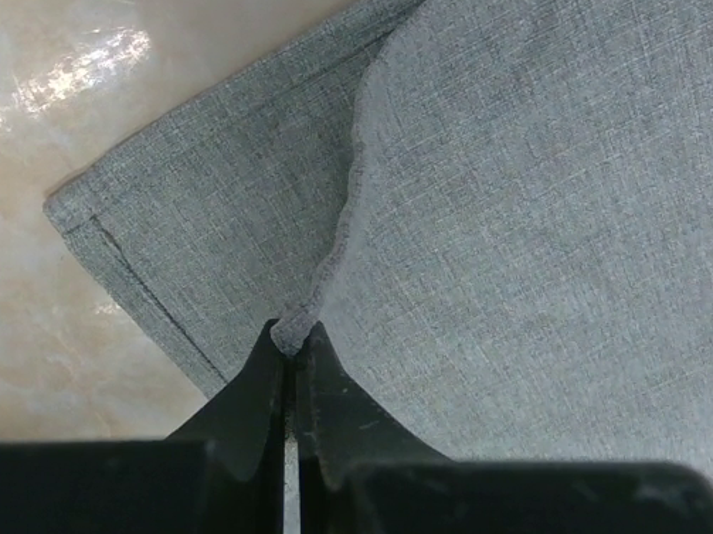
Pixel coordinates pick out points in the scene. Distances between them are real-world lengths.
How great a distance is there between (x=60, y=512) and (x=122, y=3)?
139 millimetres

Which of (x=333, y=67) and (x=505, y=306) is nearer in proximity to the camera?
(x=333, y=67)

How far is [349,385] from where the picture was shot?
0.10m

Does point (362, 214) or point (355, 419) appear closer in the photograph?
point (355, 419)

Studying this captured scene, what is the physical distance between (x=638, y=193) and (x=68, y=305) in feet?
0.56

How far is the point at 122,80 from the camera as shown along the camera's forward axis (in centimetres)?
14.8

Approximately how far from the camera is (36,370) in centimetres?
18.8

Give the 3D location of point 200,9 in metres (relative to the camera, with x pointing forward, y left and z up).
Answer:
(0.144, 0.038, 0.062)

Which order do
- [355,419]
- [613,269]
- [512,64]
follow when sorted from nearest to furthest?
[355,419]
[512,64]
[613,269]

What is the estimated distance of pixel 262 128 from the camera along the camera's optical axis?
0.532ft

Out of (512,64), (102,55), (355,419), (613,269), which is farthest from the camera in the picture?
(613,269)

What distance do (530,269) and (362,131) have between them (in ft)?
0.23

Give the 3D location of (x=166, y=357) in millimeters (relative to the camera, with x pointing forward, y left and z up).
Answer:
(195, 62, -30)

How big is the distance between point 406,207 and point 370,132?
2.5cm

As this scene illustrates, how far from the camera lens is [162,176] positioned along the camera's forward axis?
0.535ft

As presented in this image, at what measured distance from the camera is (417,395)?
217mm

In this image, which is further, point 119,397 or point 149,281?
point 119,397

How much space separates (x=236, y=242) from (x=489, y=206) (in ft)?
0.25

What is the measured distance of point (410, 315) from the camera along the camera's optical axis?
0.20 metres

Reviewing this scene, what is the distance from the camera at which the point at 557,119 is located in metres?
0.17

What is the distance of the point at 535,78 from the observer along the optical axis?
168 mm

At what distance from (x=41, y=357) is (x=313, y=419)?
0.14 meters

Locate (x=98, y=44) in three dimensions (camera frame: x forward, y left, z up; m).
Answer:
(0.143, 0.063, 0.054)
